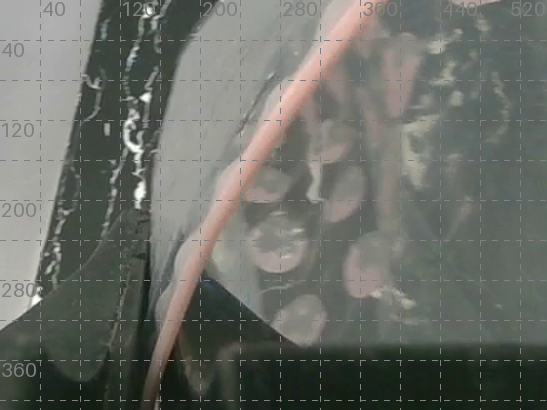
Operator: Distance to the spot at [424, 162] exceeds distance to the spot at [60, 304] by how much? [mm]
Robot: ~257mm
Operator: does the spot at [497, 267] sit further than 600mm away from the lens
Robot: nope
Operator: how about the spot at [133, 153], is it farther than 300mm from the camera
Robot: yep
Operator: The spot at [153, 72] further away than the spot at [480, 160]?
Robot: yep
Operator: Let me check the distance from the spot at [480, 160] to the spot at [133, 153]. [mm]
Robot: ~235mm
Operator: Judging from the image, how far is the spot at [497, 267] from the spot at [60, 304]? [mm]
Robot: ~288mm
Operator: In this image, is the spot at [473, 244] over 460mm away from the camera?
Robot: nope
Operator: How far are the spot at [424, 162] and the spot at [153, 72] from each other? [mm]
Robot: ~218mm
